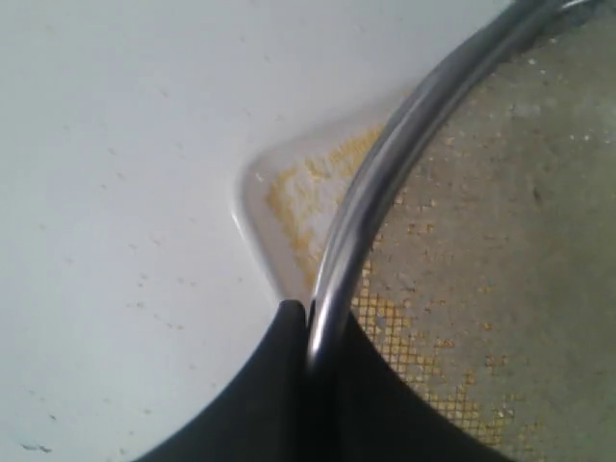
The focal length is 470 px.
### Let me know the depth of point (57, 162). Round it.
Point (57, 162) appears at a camera distance of 24 cm.

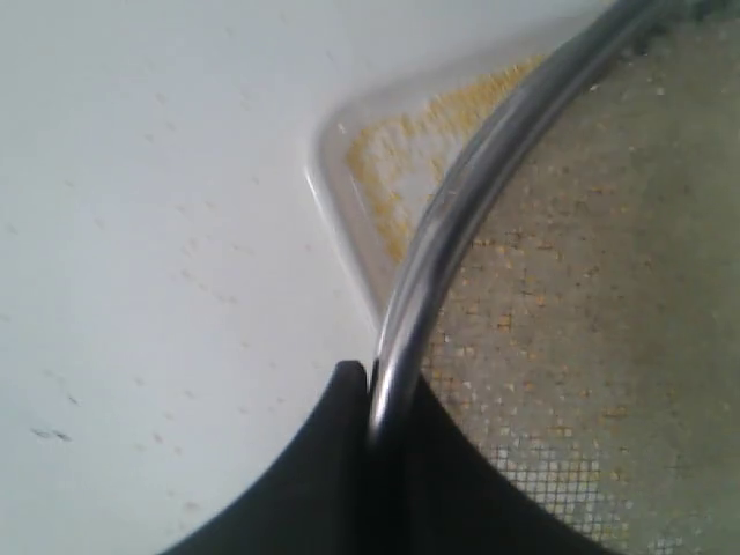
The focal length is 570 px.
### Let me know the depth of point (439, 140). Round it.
Point (439, 140) appears at a camera distance of 24 cm.

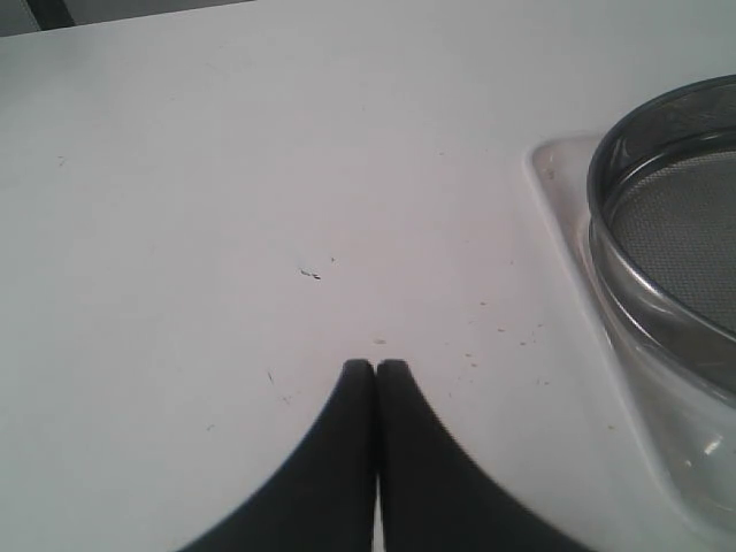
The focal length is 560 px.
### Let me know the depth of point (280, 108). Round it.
Point (280, 108) appears at a camera distance of 46 cm.

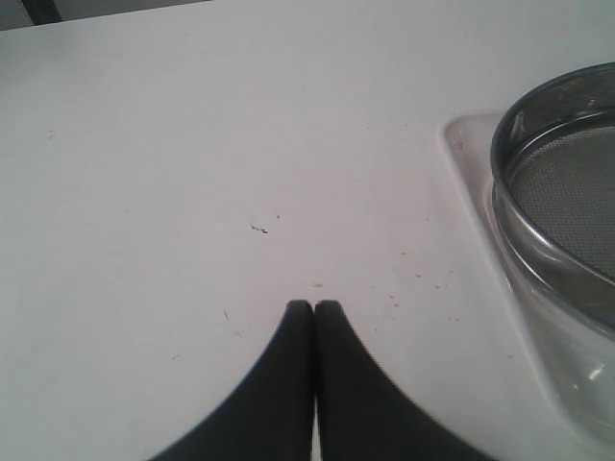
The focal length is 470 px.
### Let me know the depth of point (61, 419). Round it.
Point (61, 419) appears at a camera distance of 24 cm.

